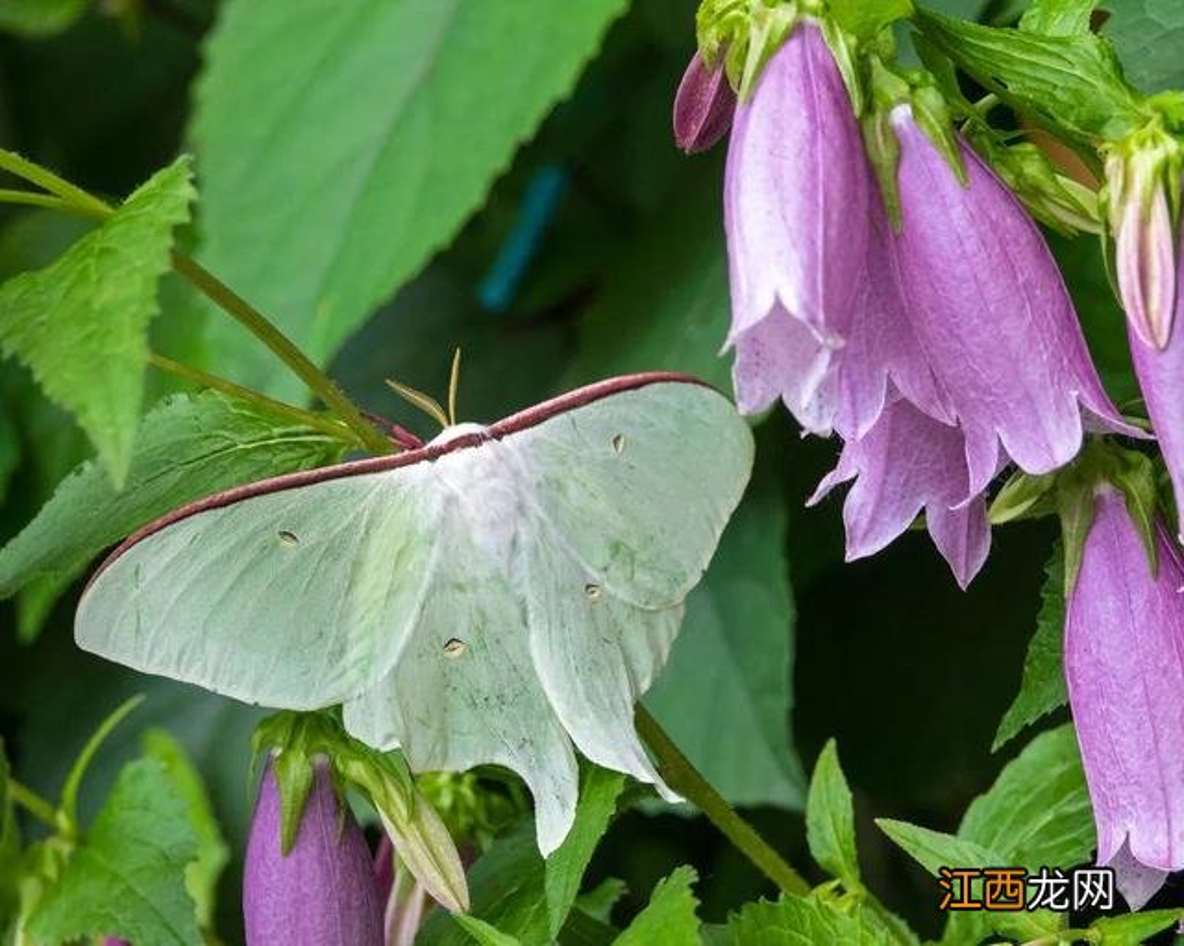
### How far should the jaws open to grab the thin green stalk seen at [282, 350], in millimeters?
Something like 3 millimeters.

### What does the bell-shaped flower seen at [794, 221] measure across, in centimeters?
Around 1.9 centimeters across.

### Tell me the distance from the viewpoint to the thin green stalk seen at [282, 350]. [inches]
Looks like 15.5 inches.

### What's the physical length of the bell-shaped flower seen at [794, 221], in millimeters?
Roughly 54 millimeters.

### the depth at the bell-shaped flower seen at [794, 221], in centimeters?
Depth: 35.1 centimeters.

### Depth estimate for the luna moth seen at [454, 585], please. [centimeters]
Roughly 38.0 centimeters.

